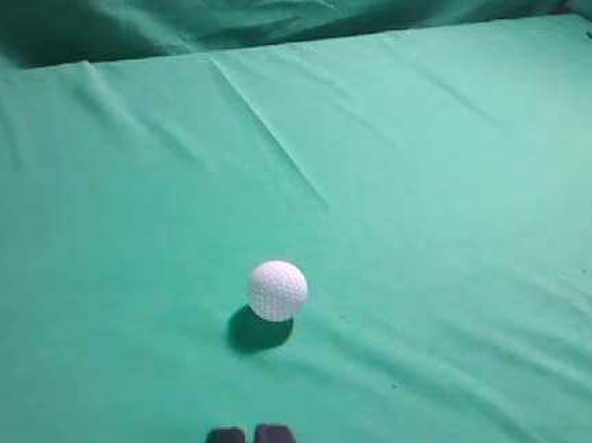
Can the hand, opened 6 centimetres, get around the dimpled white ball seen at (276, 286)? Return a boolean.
true
